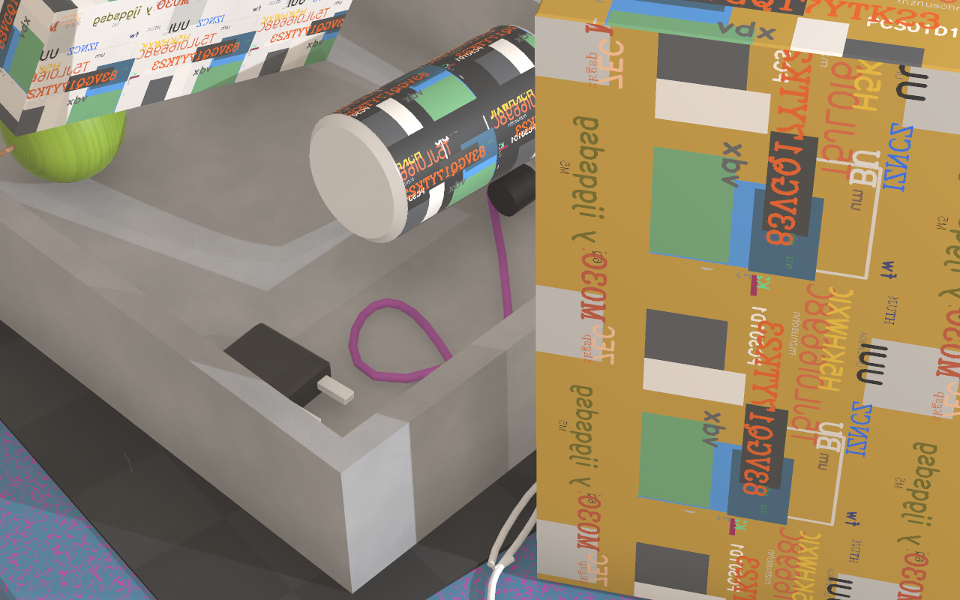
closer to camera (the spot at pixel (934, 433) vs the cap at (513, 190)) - The spot at pixel (934, 433)
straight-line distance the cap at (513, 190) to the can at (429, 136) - 2.9 inches
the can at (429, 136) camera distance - 39.7 inches
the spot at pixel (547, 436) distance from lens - 33.8 inches
